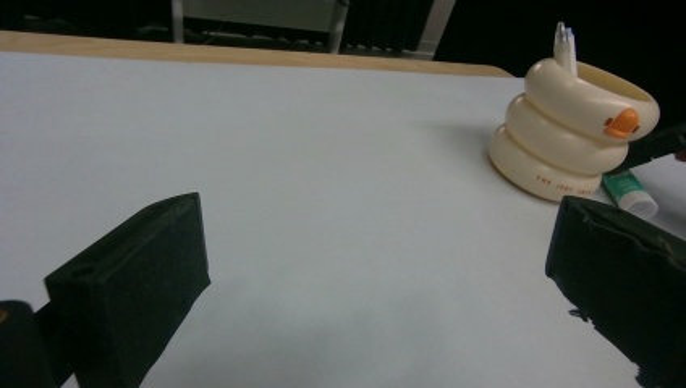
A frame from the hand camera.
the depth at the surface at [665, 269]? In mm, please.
The surface at [665, 269] sits 61 millimeters from the camera.
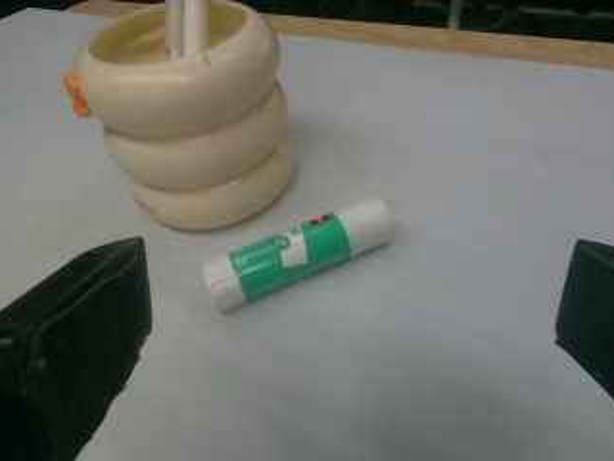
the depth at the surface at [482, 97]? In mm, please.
The surface at [482, 97] sits 315 millimeters from the camera.
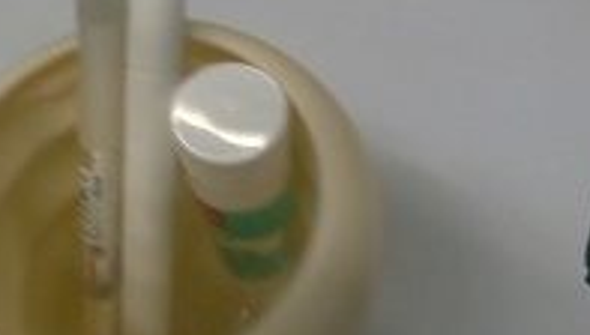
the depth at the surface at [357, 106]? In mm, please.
The surface at [357, 106] sits 258 millimeters from the camera.
